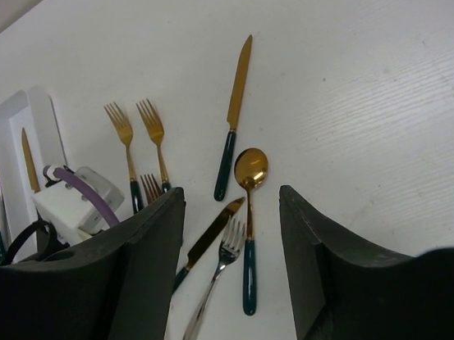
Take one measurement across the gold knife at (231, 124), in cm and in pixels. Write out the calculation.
True size ≈ 19.2 cm
Edges: (218, 201), (246, 39)
Apparent size = √((246 − 218)² + (201 − 39)²) = 164 px
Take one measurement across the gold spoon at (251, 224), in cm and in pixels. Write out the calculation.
True size ≈ 18.4 cm
Edges: (251, 148), (251, 315)
Apparent size = 315 − 148 = 167 px
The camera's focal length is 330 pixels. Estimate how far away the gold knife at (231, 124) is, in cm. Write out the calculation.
Depth = focal length × true size / apparent size = 330 × 19.2 / 164 = 38.6 cm
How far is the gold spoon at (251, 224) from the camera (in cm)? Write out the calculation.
Depth = focal length × true size / apparent size = 330 × 18.4 / 167 = 36.4 cm
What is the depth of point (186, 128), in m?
0.406
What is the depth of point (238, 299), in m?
0.368
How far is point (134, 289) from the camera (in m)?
0.080
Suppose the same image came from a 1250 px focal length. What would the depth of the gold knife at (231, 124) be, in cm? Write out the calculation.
Depth = focal length × true size / apparent size = 1250 × 19.2 / 164 = 146.3 cm
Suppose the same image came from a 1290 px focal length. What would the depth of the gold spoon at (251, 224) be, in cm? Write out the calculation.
Depth = focal length × true size / apparent size = 1290 × 18.4 / 167 = 142.1 cm
